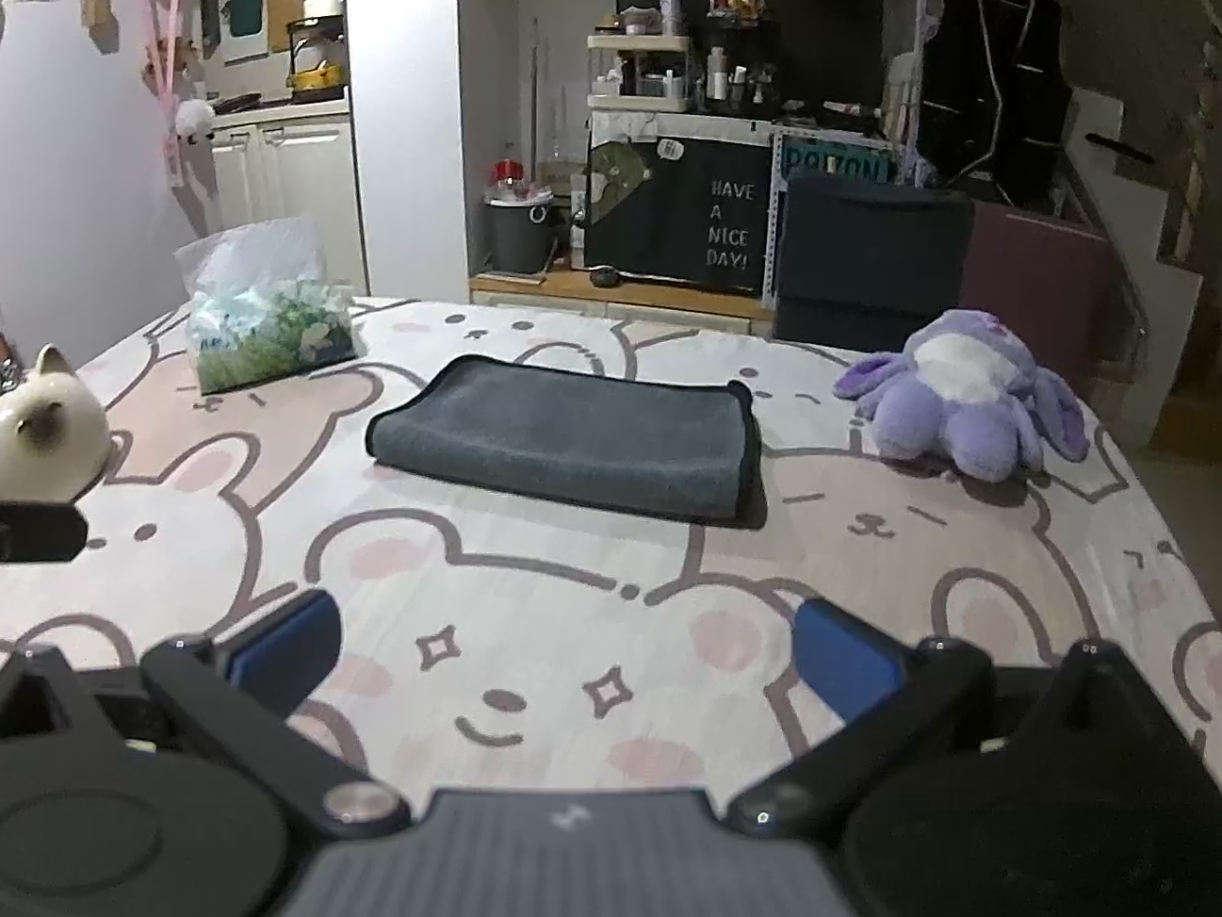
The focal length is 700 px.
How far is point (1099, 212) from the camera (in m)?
1.636
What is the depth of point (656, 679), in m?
0.373
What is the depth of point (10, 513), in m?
0.153
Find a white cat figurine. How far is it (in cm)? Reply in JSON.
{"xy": [53, 443], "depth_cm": 47.5}
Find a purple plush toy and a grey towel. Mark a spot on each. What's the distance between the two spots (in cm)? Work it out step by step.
Purple plush toy: at (964, 392), depth ~ 52.3 cm
Grey towel: at (671, 451), depth ~ 54.8 cm
Offset across the image ~ 25.8 cm
Depth offset = 54.8 - 52.3 = 2.5 cm
Distance = sqrt(offset across the image**2 + depth offset**2) = sqrt(25.8**2 + 2.5**2) = 25.9 cm
